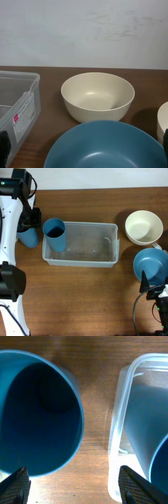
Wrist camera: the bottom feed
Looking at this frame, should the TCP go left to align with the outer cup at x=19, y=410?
yes
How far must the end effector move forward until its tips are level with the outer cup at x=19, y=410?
10.5 centimeters
